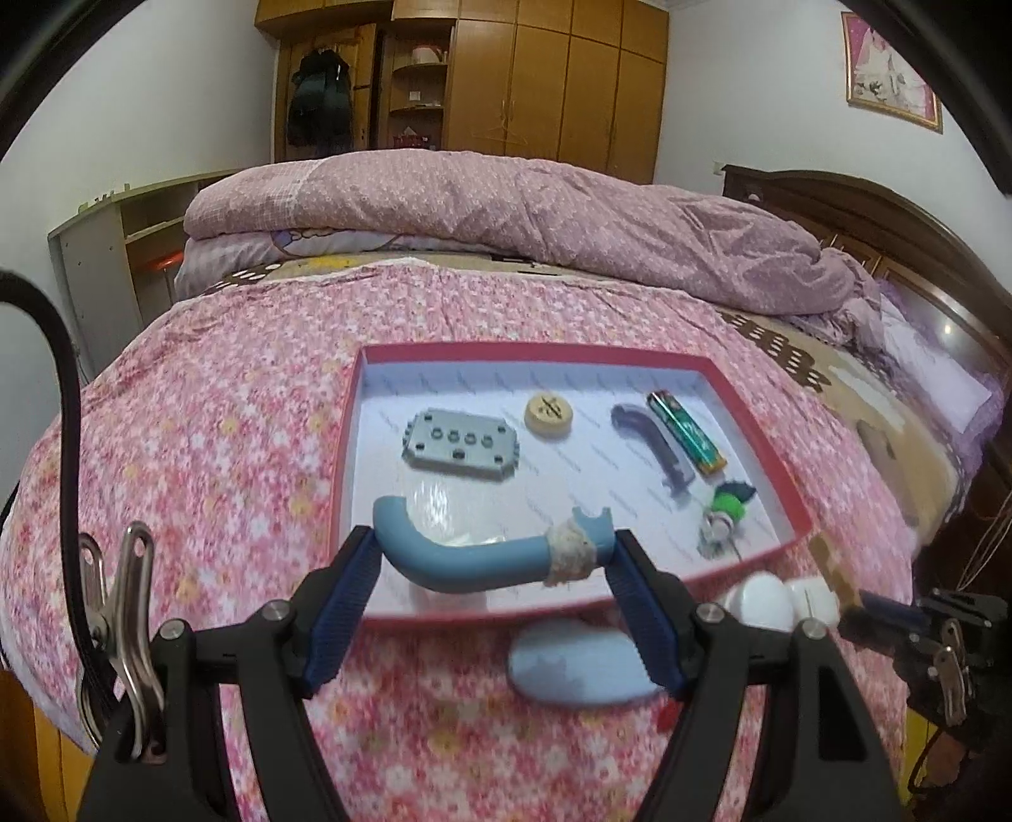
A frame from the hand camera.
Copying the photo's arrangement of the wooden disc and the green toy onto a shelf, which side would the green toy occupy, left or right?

right

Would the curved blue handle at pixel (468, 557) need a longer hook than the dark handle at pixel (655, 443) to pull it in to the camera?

no

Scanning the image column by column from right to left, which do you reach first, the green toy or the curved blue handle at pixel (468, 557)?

the green toy

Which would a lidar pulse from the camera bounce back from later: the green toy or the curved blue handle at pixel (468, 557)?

the green toy

